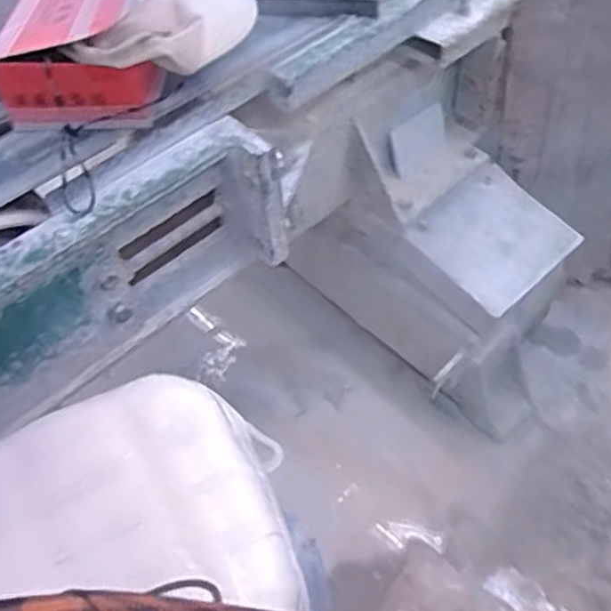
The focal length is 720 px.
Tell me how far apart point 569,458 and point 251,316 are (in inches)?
27.79

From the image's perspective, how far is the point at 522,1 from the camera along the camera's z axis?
3.905 feet

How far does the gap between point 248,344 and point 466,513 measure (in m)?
0.552

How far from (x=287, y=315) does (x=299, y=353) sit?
8.6 cm

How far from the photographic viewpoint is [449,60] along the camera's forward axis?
1.166 metres

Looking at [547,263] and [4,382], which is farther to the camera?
[547,263]

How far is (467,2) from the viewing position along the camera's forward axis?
1183 millimetres

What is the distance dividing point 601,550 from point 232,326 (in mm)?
821

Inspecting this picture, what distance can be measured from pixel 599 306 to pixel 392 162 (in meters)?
0.646

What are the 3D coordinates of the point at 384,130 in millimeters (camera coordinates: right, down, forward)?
(145, -321, 1274)

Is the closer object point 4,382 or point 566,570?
point 4,382

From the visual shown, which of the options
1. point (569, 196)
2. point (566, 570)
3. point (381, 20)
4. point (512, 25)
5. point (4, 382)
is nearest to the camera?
point (4, 382)

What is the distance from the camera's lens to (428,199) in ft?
4.429

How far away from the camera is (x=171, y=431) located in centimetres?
80.3

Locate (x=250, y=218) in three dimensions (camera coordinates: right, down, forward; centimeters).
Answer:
(-8.0, -12.9, 104.3)

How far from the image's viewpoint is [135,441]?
79.4cm

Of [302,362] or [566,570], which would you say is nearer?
[566,570]

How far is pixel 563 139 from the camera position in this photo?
4.614 feet

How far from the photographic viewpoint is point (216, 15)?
0.907 meters

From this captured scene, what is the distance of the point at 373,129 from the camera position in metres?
1.248

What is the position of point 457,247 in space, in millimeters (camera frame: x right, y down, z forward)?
(283, -110, 1320)

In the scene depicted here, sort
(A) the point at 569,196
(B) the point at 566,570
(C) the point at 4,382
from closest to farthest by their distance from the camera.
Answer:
(C) the point at 4,382 < (B) the point at 566,570 < (A) the point at 569,196

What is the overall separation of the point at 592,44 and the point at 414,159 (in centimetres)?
39.4
